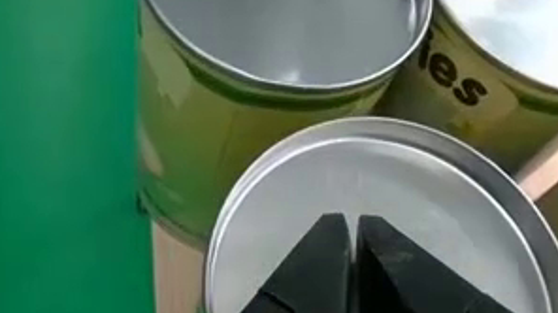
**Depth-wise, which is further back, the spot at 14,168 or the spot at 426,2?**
The spot at 14,168

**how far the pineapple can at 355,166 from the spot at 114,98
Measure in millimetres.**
298 millimeters

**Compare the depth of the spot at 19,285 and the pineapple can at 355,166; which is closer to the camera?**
The pineapple can at 355,166

